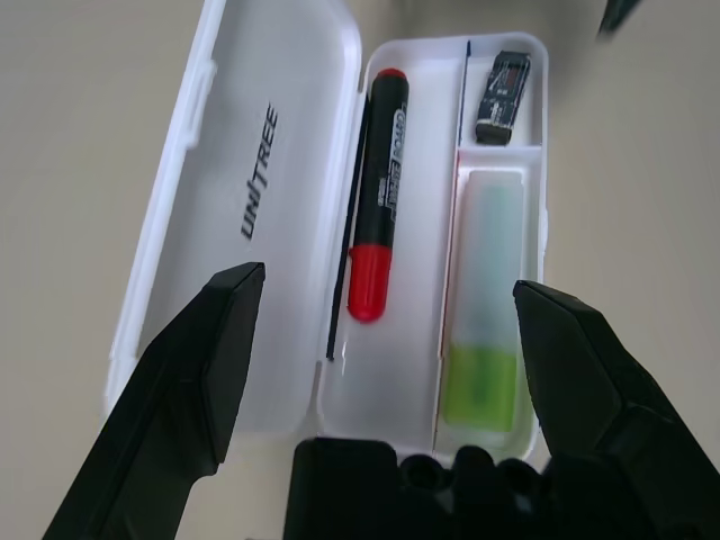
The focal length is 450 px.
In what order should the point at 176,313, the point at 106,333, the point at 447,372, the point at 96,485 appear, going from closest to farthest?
the point at 96,485
the point at 176,313
the point at 447,372
the point at 106,333

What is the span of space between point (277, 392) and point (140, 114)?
0.659 feet

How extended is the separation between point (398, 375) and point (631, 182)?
0.129 m

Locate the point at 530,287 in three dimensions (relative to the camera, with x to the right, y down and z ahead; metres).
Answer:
(0.043, 0.004, 0.111)

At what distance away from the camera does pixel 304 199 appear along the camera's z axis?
7.44 inches

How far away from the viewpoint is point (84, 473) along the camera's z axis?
0.207 ft

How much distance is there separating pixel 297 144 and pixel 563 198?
11.7 cm

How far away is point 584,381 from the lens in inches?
3.39

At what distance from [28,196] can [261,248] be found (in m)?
0.203

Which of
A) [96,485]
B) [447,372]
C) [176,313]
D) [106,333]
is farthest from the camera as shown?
[106,333]

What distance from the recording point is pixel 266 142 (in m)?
0.168

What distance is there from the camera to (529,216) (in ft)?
0.623

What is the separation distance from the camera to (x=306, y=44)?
191mm

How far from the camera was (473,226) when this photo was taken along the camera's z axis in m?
0.194

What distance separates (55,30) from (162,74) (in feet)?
0.362

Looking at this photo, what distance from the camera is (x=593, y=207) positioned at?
0.189 metres

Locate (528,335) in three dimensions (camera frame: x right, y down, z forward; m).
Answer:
(0.043, 0.016, 0.111)

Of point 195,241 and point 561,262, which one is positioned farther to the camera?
point 561,262

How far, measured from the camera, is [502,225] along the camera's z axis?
0.626 feet

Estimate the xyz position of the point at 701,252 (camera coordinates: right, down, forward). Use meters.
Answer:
(0.135, -0.007, 0.173)

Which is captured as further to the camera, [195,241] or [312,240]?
[312,240]

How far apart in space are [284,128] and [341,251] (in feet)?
0.188

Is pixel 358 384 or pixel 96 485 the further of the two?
pixel 358 384
